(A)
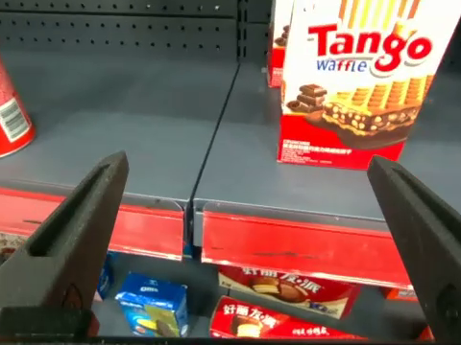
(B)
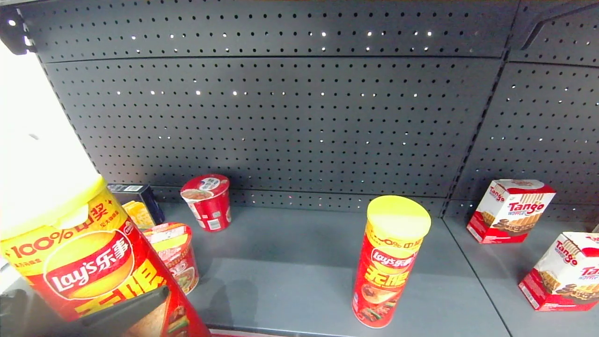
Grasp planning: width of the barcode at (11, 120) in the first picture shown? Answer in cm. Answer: Somewhere near 2.2 centimetres.
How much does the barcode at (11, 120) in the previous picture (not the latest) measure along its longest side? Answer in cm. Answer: I'd say 3.1 centimetres.
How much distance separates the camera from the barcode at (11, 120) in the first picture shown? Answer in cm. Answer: Around 29.0 centimetres.
